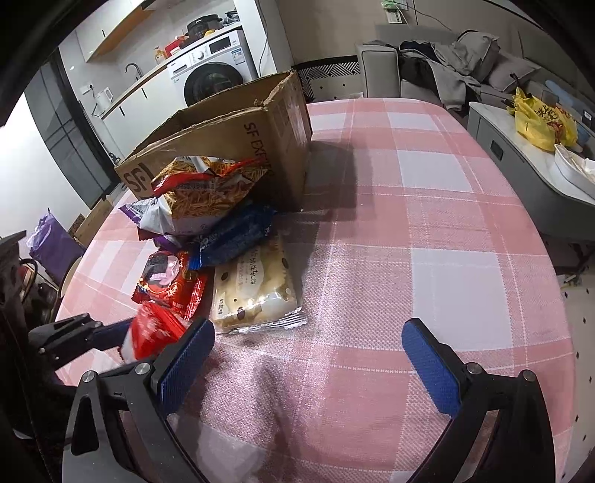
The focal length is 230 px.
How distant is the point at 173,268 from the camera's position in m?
0.186

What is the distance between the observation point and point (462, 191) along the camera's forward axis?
21.3 cm

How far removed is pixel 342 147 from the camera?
307 mm

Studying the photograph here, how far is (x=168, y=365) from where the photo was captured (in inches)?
2.66

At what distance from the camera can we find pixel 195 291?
186 mm

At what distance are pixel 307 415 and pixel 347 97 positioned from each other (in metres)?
2.457

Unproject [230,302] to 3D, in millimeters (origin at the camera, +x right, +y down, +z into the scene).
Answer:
(-60, 36, 165)

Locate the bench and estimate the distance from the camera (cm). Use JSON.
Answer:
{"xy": [427, 230], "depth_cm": 19.2}

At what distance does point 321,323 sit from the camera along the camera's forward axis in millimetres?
164

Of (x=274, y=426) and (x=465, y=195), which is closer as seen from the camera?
(x=274, y=426)

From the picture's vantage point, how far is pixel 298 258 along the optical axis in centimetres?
20.3

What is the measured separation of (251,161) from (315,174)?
11.6 cm

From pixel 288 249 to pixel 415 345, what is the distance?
146 mm

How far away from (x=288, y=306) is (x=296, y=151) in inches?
6.57

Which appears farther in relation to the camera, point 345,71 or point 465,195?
point 345,71

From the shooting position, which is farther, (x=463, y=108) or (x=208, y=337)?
(x=463, y=108)

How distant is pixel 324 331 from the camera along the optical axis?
0.522 feet

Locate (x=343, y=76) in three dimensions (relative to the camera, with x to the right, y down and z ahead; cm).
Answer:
(34.7, -175.6, 168.8)
